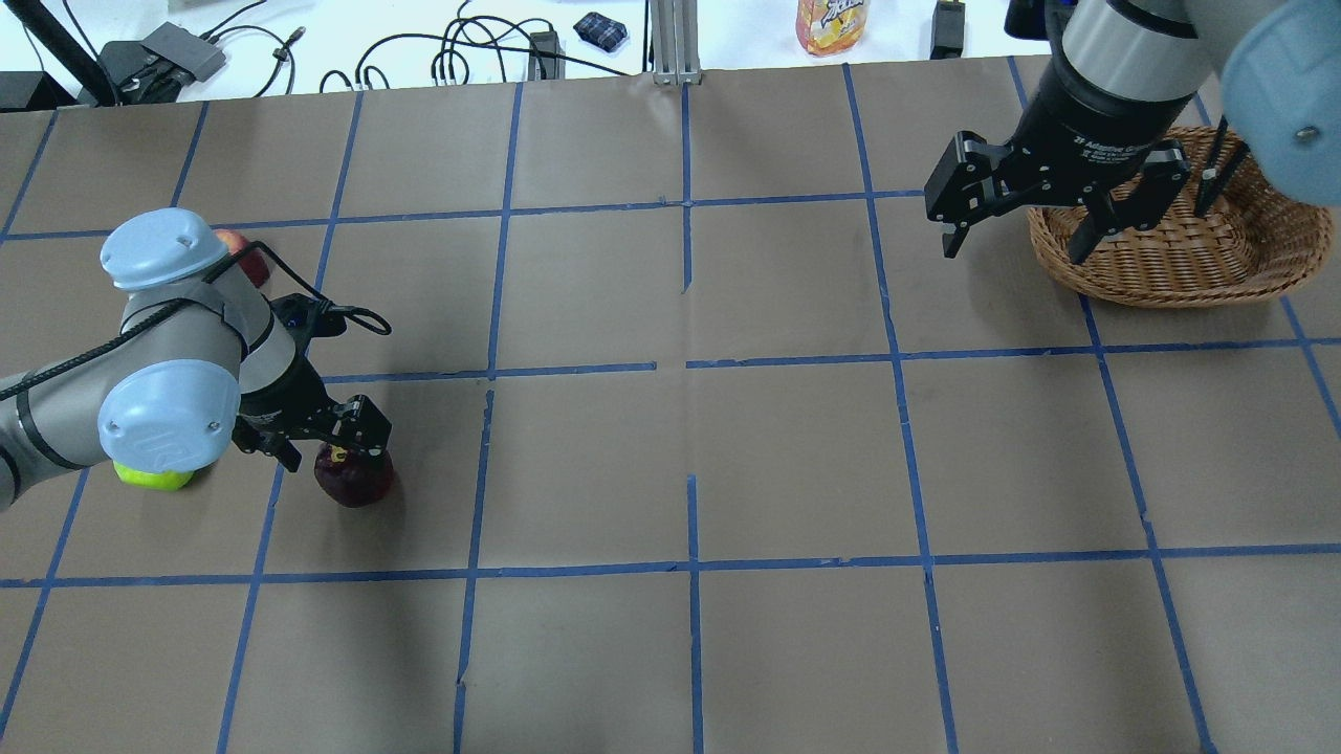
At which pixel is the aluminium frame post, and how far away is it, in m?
(676, 59), 1.027 m
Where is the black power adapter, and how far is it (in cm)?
(948, 19), 116.1 cm
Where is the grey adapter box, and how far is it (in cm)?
(200, 57), 122.8 cm
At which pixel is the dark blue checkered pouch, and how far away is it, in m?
(603, 32), 1.206 m
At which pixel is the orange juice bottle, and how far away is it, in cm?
(823, 27), 114.3 cm
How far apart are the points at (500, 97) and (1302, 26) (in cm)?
100.9
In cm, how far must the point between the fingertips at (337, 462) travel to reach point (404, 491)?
8.5
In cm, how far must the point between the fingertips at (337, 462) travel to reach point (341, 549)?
10.3
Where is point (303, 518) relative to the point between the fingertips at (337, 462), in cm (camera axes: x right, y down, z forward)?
-6.1, 7.0, 4.7
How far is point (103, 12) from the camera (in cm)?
132.2
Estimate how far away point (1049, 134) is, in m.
0.418
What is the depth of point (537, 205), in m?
0.993
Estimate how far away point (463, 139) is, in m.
1.048
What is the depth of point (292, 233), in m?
0.997
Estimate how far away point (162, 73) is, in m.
1.226
